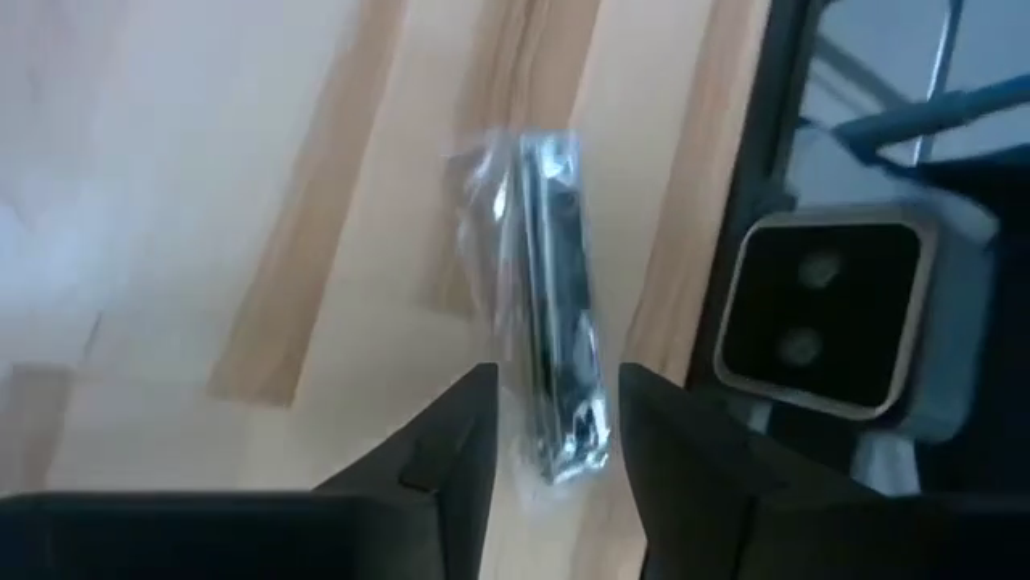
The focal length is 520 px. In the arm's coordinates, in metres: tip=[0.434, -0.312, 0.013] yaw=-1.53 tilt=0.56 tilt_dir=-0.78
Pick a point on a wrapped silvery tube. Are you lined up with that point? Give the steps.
Wrapped silvery tube: pixel (549, 306)
Spot straight below the gripper: (537, 378)
Offset right in the picture: about 0.003 m
Offset up in the picture: about 0.016 m
Picture right, in the arm's axes = (cos(yaw), sin(yaw)) = (cos(-1.53), sin(-1.53)) = (0.041, -0.999)
Picture up, in the arm's axes = (-sin(yaw), cos(yaw)) = (0.999, 0.041)
Move = offset right * picture right + offset up * picture up = 0.003 * (0.041, -0.999) + 0.016 * (0.999, 0.041) = (0.016, -0.002) m
Goal = tip + move = (0.434, -0.312) + (0.016, -0.002) = (0.450, -0.314) m
Length of the move = sqrt(0.016^2 + (-0.002)^2) = 0.016 m
Lined up (within 0.02 m)? 0.016 < 0.02, so yes
